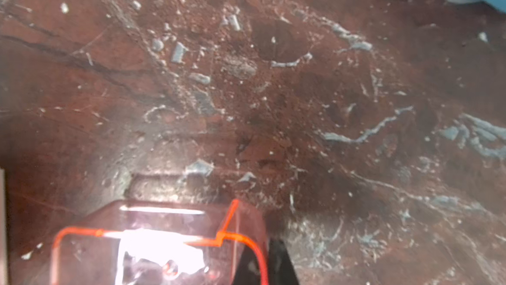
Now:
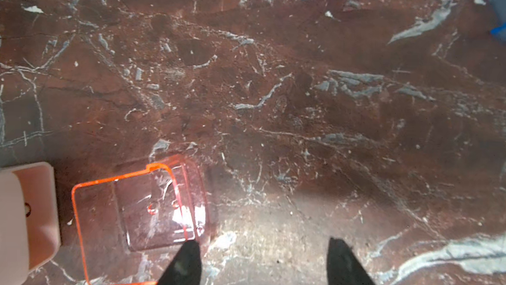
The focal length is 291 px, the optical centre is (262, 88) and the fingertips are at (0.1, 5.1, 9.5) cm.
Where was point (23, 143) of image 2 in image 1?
out of view
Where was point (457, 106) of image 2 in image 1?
out of view
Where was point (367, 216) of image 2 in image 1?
out of view
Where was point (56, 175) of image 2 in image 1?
[8, 183]
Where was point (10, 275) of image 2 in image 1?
out of view
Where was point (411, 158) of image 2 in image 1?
out of view
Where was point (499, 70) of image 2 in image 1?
out of view
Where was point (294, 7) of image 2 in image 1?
[440, 13]
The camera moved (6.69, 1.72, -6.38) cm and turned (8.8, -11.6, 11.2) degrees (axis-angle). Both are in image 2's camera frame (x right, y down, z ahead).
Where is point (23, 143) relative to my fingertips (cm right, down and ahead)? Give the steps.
Same point in image 1: out of view, so can't triangulate
Depth ≈ 19.1 cm
Right of the camera ≈ -15.7 cm
Down from the camera ≈ 3.4 cm
From the fingertips = (right, down, depth) - fingertips = (-15.7, 3.4, 19.1) - (0.1, 5.1, 9.5) = (-15.8, -1.7, 9.6) cm
Between the fingers? no
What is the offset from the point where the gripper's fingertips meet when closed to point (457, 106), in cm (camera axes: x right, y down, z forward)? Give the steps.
Same point in image 1: out of view, so can't triangulate
Depth ≈ 14.9 cm
Right of the camera = (x - centre x) × depth / focal length = (457 - 262) × 14.9 / 291 = 10.0 cm
Down from the camera = (y - centre y) × depth / focal length = (106 - 88) × 14.9 / 291 = 0.9 cm
From the fingertips = (right, down, depth) - fingertips = (10.0, 0.9, 14.9) - (0.1, 5.1, 9.5) = (9.9, -4.2, 5.4) cm
Between the fingers? no
